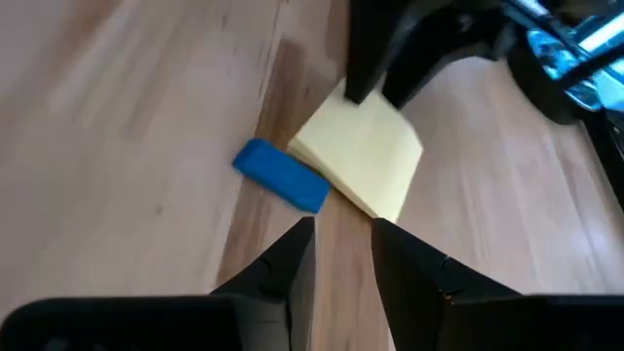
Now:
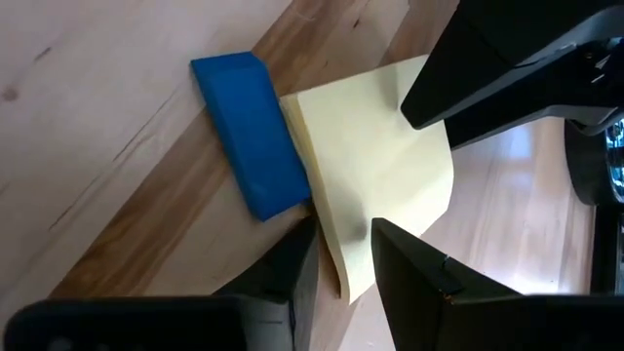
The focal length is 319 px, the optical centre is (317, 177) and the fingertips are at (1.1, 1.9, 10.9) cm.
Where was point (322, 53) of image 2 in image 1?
[294, 114]
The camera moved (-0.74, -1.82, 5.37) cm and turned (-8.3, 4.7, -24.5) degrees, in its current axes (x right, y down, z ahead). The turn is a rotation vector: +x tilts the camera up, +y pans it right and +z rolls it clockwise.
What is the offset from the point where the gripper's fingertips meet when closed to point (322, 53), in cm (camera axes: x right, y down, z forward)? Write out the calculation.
Match in image 1: (294, 114)
Lens distortion: small
Corrected for the turn = (294, 114) rotated by (8.3, -4.7, 24.5) degrees = (306, 55)
Shift in x = 306 - 322 = -16 px
Pixels from centre = 306 - 317 = -11 px
Depth = (focal length · move right - pixels from centre · move ahead) / shift = (319 · (-0.74) - (-11) · 5.37) / (-16) = (-236.06 - (-59.07)) / (-16) = -176.99 / (-16) = 11.1 cm
Right of the camera = (x - centre x) · depth / focal length = (322 - 317) · 11.1 / 319 = 0.2 cm
Down from the camera = (y - centre y) · depth / focal length = (53 - 177) · 11.1 / 319 = -4.3 cm
Offset = (right, down, depth) - fingertips = (0.2, -4.3, 11.1) - (1.1, 1.9, 10.9) = (-0.9, -6.2, 0.2) cm
Would the fingertips close on that exact spot? no
